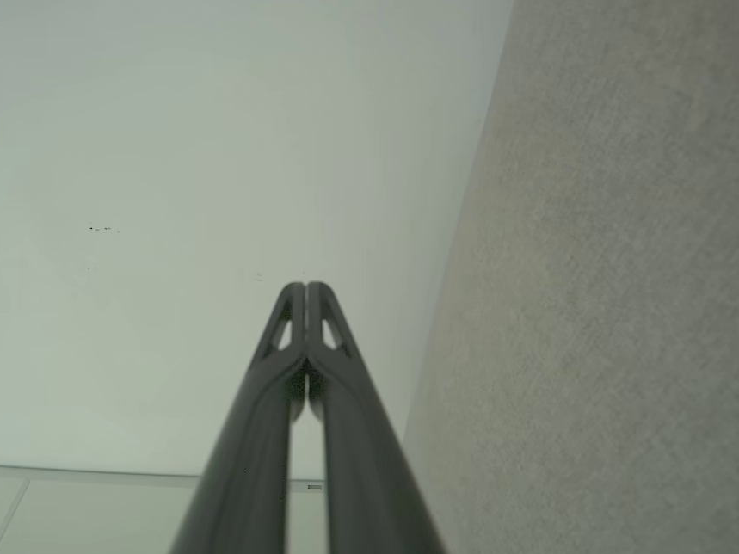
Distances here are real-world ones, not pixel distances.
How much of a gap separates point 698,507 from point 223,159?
0.553 m

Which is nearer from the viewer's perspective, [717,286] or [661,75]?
[717,286]

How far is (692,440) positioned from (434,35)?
487mm

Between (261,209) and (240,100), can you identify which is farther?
(261,209)

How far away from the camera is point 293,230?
0.601 metres

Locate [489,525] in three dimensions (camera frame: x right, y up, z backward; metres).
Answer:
(0.087, -0.182, -0.323)

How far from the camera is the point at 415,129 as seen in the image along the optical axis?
1.858 feet

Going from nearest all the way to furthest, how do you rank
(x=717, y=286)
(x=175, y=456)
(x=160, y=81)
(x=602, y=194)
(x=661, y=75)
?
(x=717, y=286) < (x=661, y=75) < (x=602, y=194) < (x=160, y=81) < (x=175, y=456)

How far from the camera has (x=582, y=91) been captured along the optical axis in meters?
0.223

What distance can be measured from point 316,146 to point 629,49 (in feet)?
1.365

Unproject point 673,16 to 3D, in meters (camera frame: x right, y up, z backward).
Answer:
(0.115, 0.099, -0.170)

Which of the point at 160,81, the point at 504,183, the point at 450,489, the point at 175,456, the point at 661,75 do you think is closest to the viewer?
the point at 661,75

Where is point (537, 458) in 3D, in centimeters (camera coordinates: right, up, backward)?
(9.7, -10.6, -26.1)

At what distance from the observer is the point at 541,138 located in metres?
0.260

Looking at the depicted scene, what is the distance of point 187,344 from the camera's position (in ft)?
2.225

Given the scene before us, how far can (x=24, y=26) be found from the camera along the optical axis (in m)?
0.429

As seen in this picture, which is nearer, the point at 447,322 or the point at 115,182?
the point at 447,322

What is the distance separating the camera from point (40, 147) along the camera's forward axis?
49.1 centimetres

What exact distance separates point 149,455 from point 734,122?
3.202 feet

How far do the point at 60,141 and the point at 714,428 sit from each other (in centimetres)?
66.4

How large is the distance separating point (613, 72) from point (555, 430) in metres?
0.180

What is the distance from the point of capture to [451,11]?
49.4cm

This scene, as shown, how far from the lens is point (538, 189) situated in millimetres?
261
